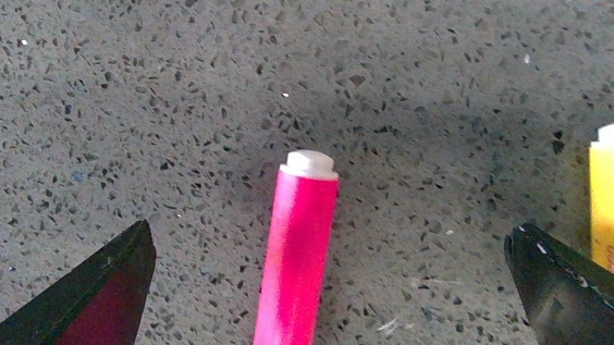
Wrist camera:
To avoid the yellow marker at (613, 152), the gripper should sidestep left.
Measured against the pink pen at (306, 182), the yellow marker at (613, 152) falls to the right in the image.
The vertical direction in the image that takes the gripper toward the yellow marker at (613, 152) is up.
